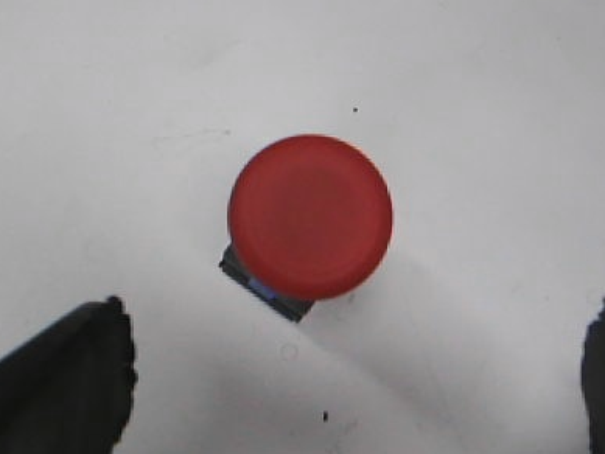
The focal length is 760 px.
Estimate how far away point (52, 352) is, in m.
0.095
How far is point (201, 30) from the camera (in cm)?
25.8
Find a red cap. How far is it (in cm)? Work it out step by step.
Pixel: (308, 210)
Edge pixels: (310, 136), (310, 299)
Size in pixels = 299 − 136 = 163 px
True size ≈ 3.8 cm
Depth = focal length × true size / size in pixels = 760 × 3.8 / 163 = 17.7 cm
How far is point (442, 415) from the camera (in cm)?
24.2
